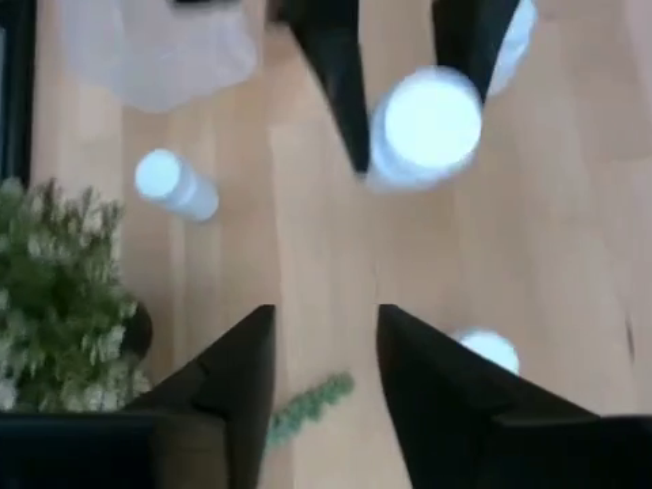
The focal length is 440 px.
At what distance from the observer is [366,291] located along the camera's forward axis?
33.1cm

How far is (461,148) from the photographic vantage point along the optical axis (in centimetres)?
15.7

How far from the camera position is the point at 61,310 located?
0.203 meters

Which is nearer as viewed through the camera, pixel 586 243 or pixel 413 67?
pixel 586 243

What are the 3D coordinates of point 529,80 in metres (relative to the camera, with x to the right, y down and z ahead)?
(0.153, -0.124, 0.346)

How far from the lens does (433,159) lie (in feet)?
0.515

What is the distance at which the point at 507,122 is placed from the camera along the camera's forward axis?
0.341m

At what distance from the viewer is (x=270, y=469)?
31.6 centimetres

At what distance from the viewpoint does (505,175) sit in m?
0.333

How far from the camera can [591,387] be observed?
0.976ft

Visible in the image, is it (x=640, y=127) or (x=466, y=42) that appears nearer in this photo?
(x=466, y=42)

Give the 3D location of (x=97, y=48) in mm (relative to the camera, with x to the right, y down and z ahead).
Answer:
(-180, -155, 332)

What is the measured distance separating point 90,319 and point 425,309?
0.220m

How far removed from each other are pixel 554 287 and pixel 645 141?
4.75 inches

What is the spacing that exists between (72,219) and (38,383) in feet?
0.270

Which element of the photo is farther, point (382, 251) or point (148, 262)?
point (148, 262)

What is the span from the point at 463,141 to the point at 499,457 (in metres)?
0.117
